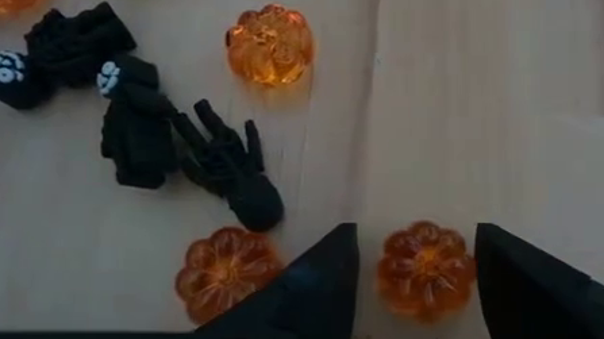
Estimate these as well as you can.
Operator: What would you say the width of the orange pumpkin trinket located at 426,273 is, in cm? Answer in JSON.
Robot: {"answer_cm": 2.2}
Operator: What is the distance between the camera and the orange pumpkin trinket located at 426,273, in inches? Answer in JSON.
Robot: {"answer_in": 4.1}
